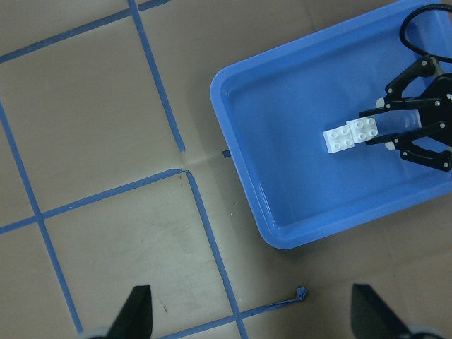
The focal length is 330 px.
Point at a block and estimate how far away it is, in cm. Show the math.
Position in the image: (337, 138)
Edges: (325, 143), (351, 135)
Span in the image = sqrt((351 - 325)^2 + (143 - 135)^2) = 27 px
Actual span: about 3.6 cm
Depth = focal length * actual span / span in the image = 330 * 3.6 / 27 = 44.0 cm
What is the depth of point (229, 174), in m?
0.485
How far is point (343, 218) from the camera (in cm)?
45.7
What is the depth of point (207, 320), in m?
0.499
